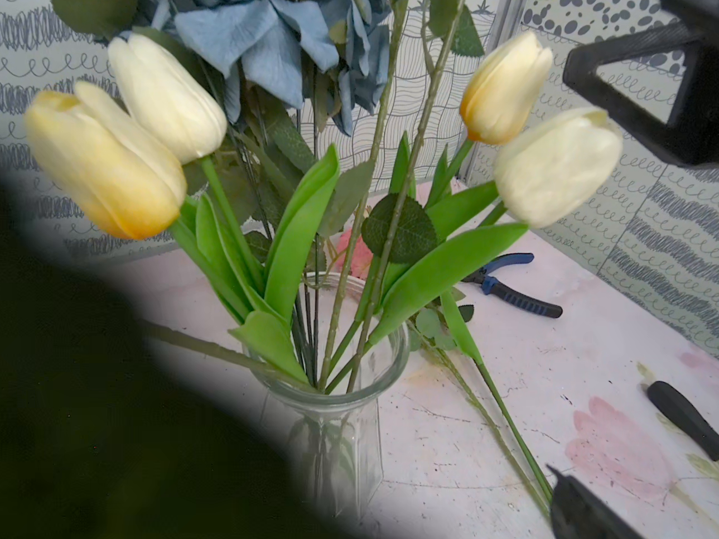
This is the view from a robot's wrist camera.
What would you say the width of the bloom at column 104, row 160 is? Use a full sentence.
From the image, the width of the bloom at column 104, row 160 is estimated at 2.8 cm.
